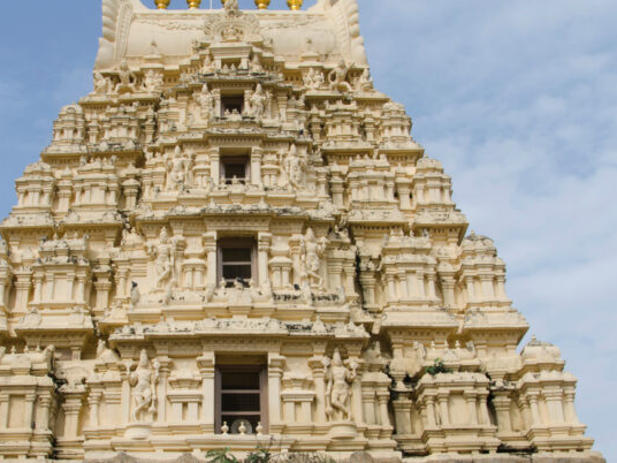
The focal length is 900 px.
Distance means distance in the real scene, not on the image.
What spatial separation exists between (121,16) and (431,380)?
17.5 m

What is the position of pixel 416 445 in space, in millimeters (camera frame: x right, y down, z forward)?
(2236, 4446, 18651)

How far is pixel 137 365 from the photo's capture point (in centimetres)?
1830

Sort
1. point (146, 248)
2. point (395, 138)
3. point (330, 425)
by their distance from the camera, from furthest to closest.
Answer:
point (395, 138) → point (146, 248) → point (330, 425)

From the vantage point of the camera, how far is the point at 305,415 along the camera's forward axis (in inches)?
714

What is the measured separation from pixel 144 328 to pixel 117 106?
388 inches

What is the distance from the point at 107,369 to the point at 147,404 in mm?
1561

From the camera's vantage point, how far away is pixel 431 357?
785 inches

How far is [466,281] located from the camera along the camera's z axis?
2188 cm

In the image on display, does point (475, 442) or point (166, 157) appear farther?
point (166, 157)

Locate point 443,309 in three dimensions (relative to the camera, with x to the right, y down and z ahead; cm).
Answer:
(314, 182, 2110)

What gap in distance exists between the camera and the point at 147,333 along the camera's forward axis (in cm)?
1836

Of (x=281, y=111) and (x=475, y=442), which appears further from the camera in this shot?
(x=281, y=111)

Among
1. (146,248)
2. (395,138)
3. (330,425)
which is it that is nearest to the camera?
(330,425)

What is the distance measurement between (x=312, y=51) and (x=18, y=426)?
16149mm

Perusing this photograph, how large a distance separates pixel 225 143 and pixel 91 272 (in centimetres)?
473

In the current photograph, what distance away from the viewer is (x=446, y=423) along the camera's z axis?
1820 centimetres

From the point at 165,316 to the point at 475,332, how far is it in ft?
23.5

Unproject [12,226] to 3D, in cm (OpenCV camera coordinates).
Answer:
(-743, -14, 2209)

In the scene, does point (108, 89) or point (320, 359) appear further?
point (108, 89)

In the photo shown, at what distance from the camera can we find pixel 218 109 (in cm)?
2394

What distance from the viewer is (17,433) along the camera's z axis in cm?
1739

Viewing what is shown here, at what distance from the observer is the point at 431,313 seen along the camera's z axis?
20.7 meters
